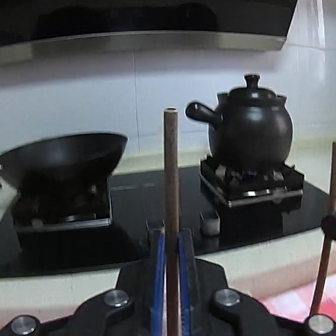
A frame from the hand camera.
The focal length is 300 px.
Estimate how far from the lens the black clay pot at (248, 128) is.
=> About 63.7 cm from the camera.
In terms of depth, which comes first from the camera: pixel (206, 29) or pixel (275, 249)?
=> Pretty sure it's pixel (275, 249).
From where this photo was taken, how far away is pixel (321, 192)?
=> About 69.7 cm from the camera.
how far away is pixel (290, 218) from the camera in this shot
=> It's roughly 59.1 cm from the lens.
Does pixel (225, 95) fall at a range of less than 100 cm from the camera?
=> yes
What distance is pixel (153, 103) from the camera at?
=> Depth: 93.6 cm.
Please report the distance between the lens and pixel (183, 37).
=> Close to 79.5 cm.
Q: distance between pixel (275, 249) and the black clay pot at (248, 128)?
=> Around 27.1 cm, point to point.
